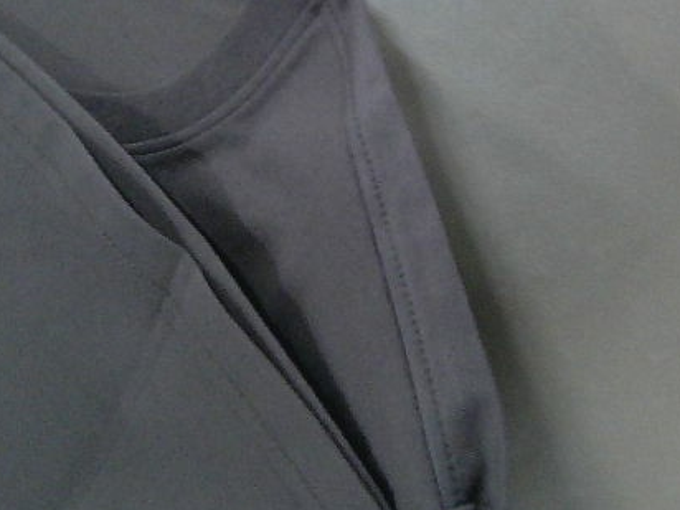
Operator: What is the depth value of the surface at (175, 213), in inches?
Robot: 9.2
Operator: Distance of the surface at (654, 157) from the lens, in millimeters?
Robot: 206
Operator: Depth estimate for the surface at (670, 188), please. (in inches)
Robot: 8.1
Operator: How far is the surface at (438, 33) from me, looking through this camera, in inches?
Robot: 8.6
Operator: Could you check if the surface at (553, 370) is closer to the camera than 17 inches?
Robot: yes
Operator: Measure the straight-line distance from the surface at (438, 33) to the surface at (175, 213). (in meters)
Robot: 0.095
